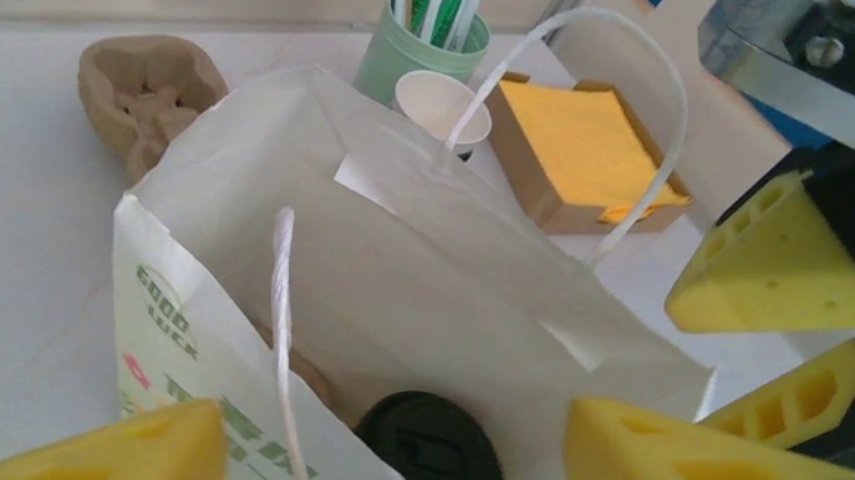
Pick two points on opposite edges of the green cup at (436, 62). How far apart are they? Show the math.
Real size: about 9.8 cm
Opposite edges: (373, 36), (471, 77)
Size in pixels = sqrt((471 - 373)^2 + (77 - 36)^2) = 106 px
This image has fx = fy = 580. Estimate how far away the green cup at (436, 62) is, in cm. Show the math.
Depth = focal length * real size / size in pixels = 580 * 9.8 / 106 = 53.6 cm
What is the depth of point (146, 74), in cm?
50.2
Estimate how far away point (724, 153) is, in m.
0.777
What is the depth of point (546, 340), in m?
0.276
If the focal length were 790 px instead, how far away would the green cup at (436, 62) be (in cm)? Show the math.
Depth = focal length * real size / size in pixels = 790 * 9.8 / 106 = 73.0 cm
